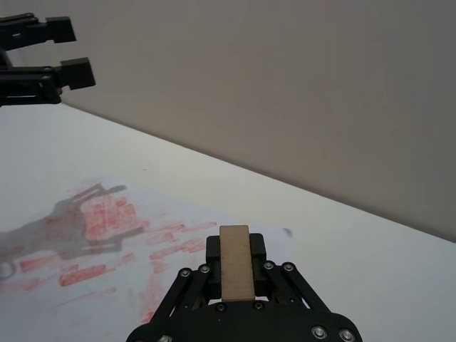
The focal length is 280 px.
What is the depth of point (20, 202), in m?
0.353
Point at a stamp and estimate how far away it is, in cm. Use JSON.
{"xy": [235, 263], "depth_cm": 14.8}
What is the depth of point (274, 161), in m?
0.420
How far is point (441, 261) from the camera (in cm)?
30.3
